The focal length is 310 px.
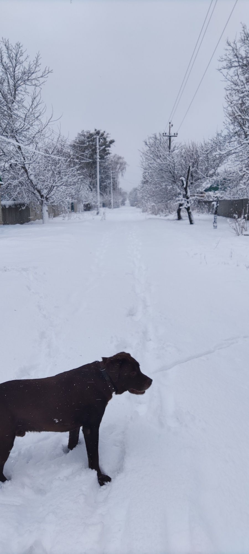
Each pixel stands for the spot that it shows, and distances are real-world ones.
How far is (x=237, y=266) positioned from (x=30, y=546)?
794 centimetres

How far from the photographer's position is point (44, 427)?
6.89 ft

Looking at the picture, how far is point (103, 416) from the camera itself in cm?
289

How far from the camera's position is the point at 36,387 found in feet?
6.99

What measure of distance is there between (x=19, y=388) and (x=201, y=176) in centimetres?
2356

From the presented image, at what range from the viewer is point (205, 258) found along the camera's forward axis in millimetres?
9734

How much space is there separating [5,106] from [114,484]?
61.0 ft

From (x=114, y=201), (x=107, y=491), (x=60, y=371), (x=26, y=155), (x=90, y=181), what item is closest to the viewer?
(x=107, y=491)

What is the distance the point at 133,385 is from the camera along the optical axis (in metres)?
2.26

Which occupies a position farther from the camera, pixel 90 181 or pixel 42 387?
pixel 90 181

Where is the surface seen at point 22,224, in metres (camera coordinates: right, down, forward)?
(-7.65, -3.96, 23.23)

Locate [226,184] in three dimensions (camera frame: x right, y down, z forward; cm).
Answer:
(601, -547, 1820)

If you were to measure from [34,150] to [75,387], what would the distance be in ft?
30.7

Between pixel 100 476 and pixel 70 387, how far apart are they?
2.11 feet

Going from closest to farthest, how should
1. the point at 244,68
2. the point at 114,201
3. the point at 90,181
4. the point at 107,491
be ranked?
the point at 107,491 < the point at 244,68 < the point at 90,181 < the point at 114,201

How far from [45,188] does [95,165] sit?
3038cm

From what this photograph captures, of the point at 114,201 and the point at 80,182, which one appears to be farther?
the point at 114,201

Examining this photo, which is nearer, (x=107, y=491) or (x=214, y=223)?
(x=107, y=491)

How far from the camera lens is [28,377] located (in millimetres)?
3387

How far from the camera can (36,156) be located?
17969 mm

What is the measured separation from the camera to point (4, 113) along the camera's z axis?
15852 millimetres

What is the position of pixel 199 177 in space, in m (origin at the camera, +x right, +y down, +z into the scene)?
(5.64, -7.55, 23.38)

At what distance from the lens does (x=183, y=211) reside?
108ft
